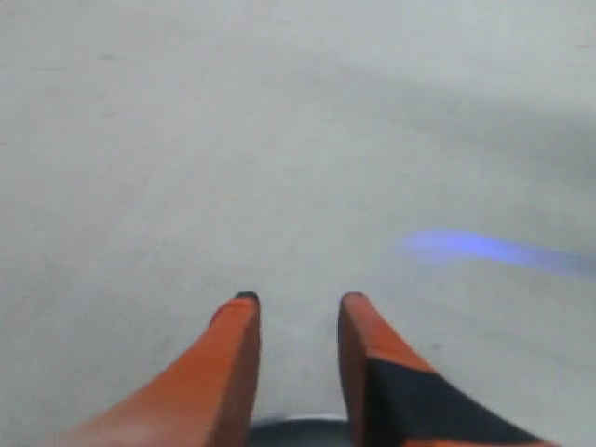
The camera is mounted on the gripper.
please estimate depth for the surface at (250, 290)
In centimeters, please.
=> Approx. 29.5 cm.
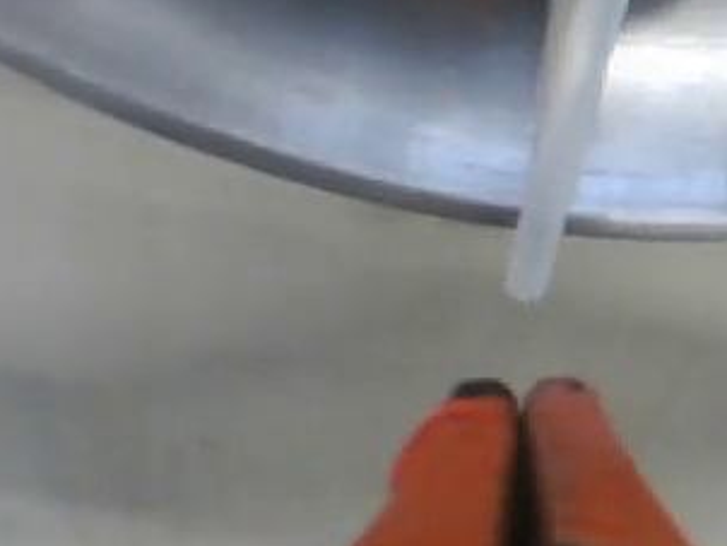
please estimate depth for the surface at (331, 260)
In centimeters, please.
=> Approx. 15.4 cm.
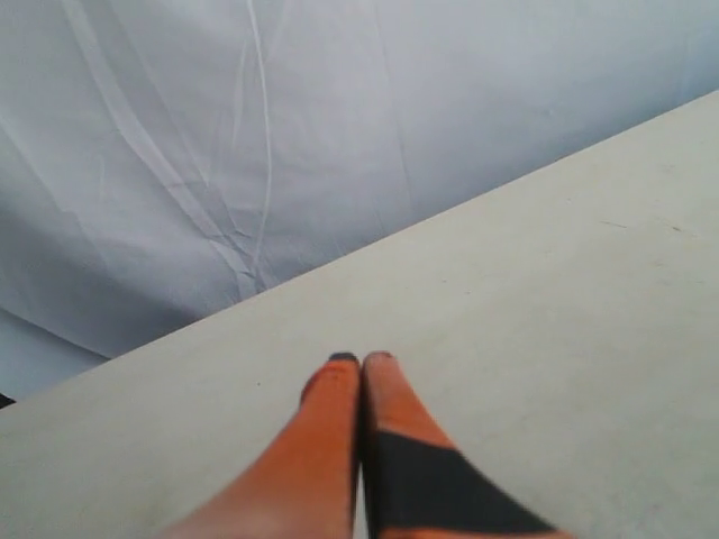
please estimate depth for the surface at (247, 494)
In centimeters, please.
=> Approx. 6.7 cm.
